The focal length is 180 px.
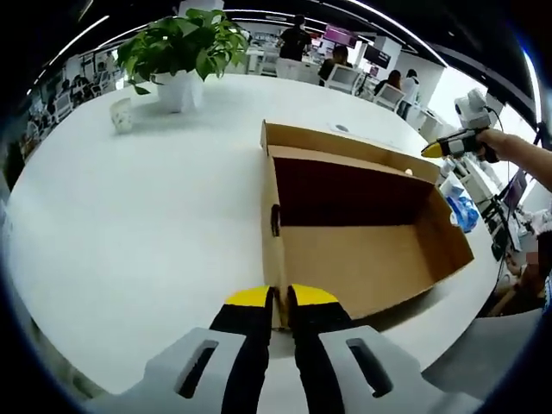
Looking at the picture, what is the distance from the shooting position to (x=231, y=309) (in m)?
0.08

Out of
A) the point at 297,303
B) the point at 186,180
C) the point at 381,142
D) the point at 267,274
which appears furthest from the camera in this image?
the point at 381,142

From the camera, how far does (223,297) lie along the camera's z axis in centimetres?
16.7

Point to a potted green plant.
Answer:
(177,51)

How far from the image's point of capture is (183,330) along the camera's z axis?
0.13 m

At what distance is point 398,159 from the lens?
33.4 centimetres

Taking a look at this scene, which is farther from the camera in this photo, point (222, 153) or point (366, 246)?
point (222, 153)

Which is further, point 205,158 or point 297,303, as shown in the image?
point 205,158

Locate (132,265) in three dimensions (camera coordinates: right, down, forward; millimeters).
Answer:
(-184, 74, 157)

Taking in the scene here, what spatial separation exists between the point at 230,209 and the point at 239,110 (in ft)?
1.11

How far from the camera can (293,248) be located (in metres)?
0.21

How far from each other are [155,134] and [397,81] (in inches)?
130.91

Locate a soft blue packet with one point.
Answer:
[461,211]

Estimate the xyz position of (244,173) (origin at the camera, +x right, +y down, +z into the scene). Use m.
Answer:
(-0.061, -0.050, 0.288)

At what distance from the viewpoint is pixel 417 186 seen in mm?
227

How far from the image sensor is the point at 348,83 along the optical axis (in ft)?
6.87

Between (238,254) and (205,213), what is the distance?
0.239 ft

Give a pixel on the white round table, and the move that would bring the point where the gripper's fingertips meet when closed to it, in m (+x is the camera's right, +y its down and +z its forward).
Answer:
(129, 242), offset (-0.198, -0.001, 0.048)

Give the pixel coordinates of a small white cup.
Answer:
[121,113]

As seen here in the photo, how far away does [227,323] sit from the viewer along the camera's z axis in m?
0.07

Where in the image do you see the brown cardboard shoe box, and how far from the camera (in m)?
(362,258), 0.214 m

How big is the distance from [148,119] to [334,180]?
0.51m
